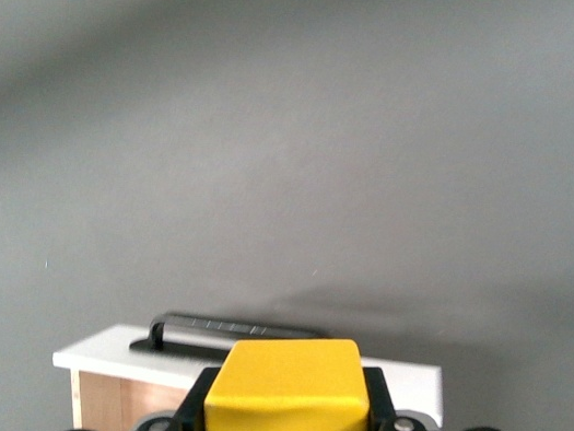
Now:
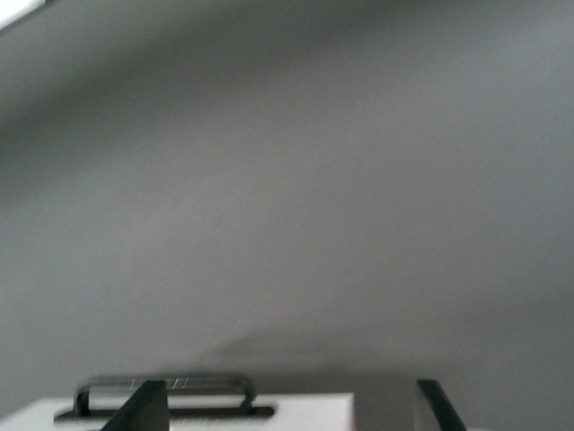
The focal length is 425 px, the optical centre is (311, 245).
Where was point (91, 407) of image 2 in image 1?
[164, 339]
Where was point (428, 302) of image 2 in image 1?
[532, 275]
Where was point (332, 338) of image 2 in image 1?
[416, 301]
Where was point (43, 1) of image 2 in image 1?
out of view
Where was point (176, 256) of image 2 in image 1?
[257, 194]
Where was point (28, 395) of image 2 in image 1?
[105, 316]
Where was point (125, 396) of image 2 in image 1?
[199, 335]
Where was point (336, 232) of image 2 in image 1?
[436, 185]
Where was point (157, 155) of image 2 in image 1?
[247, 82]
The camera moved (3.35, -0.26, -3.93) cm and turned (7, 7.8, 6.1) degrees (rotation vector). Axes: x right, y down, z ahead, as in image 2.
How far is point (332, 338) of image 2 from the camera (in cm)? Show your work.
Match in image 1: (416, 301)
Lens distortion: small
Without the rotation = (416, 301) rotated by (-7, -7.8, -6.1) degrees = (366, 344)
Parallax in x = 366 − 332 = 34 px
Pixels from centre = 366 − 311 = 55 px
Depth = (focal length × move right − pixels from centre × move ahead) / parallax = (425 × 3.35 − 55 × (-3.93)) / 34 = (1423.75 − (-216.15)) / 34 = 1639.9 / 34 = 48.2 cm
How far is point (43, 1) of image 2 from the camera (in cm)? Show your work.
Match in image 1: out of view, so can't triangulate
Estimated depth ≈ 49.0 cm
